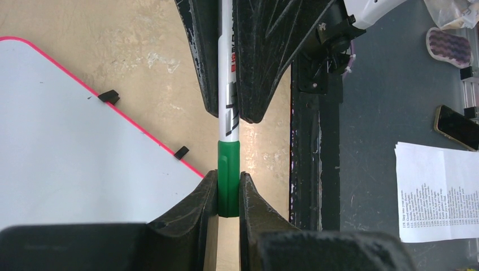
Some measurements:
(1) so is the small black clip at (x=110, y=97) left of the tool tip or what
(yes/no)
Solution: Yes.
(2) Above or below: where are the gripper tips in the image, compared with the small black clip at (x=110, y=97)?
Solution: Below.
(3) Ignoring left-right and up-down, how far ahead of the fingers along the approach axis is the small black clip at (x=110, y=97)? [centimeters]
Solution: 23.1
